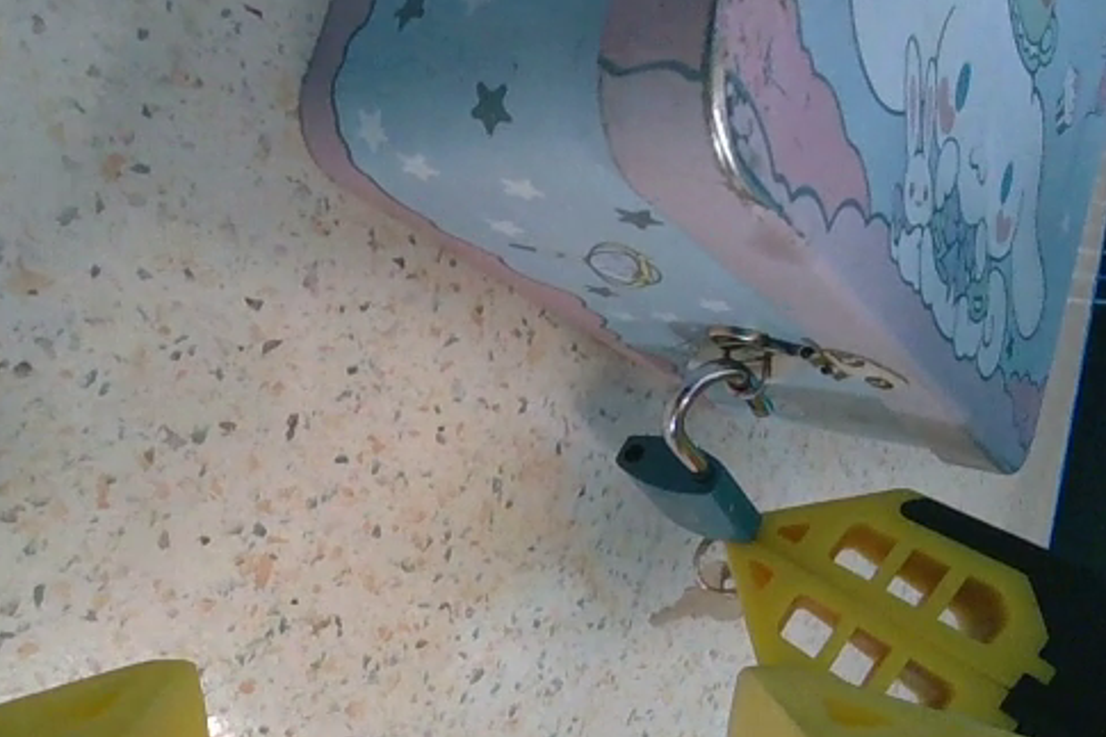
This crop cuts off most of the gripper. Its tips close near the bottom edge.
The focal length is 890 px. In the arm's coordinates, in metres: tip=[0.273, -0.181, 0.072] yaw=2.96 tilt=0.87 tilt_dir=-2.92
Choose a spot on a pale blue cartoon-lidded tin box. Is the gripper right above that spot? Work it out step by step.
Pale blue cartoon-lidded tin box: at (781, 87)
Where the gripper would land: (168, 560)
Error right in the image ≈ 0.040 m
Error up in the image ≈ 0.066 m
Image right, in the arm's axes = (cos(yaw), sin(yaw)) = (cos(2.96), sin(2.96)) = (-0.984, 0.181)
Image up, in the arm's axes = (-sin(yaw), cos(yaw)) = (-0.181, -0.984)
Move = error right * image right + error up * image up = 0.040 * (-0.984, 0.181) + 0.066 * (-0.181, -0.984) = (-0.051, -0.058) m
New position = tip + move = (0.273, -0.181) + (-0.051, -0.058) = (0.222, -0.239) m
Distance to move = sqrt((-0.051)^2 + (-0.058)^2) = 0.077 m
Lined up (within 0.02 m)? 0.077 >= 0.02, so no
